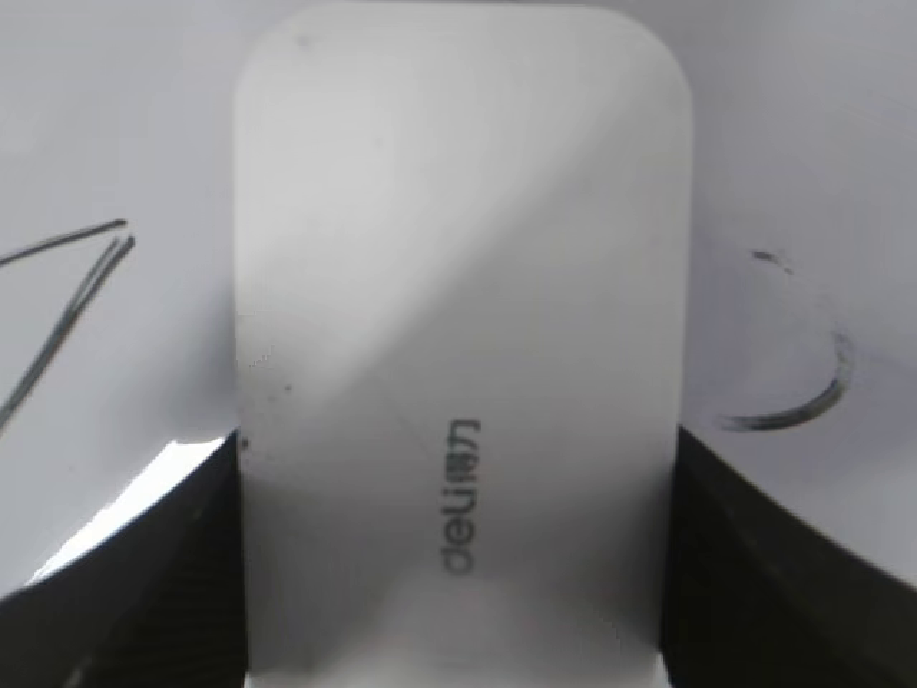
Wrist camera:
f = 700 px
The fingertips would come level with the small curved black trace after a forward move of 21 mm.
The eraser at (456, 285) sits 39 mm from the gripper's fingertips.
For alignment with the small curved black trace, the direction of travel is right.
